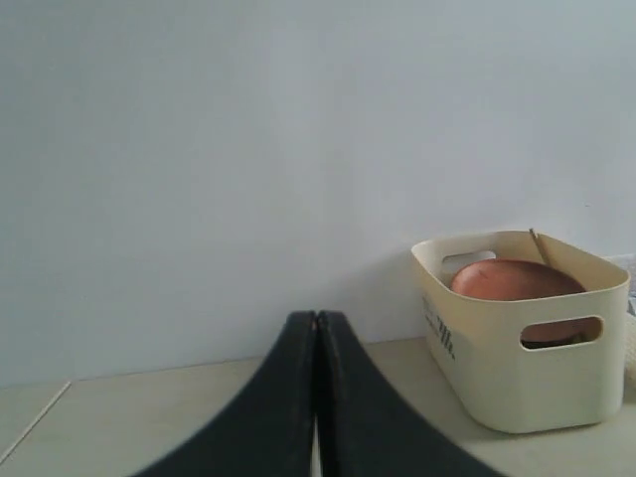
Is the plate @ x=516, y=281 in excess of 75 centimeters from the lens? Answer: No.
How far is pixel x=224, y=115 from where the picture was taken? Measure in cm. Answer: Close to 62.3 centimeters.
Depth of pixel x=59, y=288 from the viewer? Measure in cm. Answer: Approximately 67.5 centimeters.
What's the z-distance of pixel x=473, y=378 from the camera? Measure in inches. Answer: About 19.1 inches from the camera.
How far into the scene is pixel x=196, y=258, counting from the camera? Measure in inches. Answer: 26.3 inches or so.
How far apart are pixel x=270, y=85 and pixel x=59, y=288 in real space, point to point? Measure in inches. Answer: My estimate is 15.7 inches.
